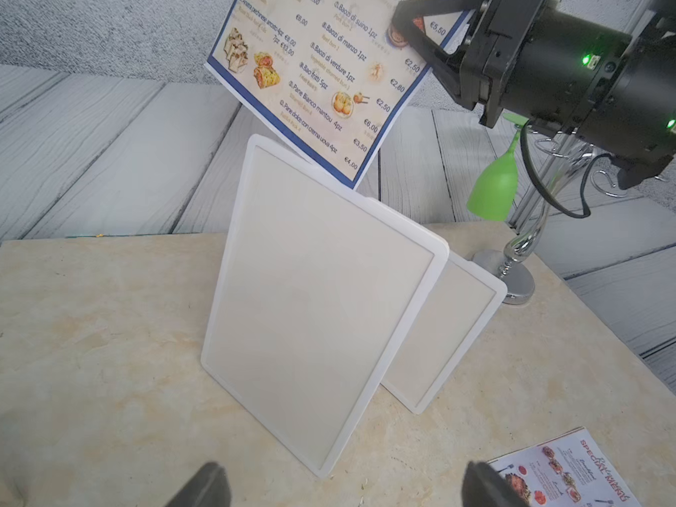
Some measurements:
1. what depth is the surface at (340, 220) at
30.2 cm.
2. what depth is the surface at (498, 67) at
19.8 cm.
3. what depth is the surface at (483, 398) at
50.7 cm.
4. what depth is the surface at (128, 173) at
54.9 cm.
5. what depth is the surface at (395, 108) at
26.9 cm.
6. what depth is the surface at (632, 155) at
21.4 cm.
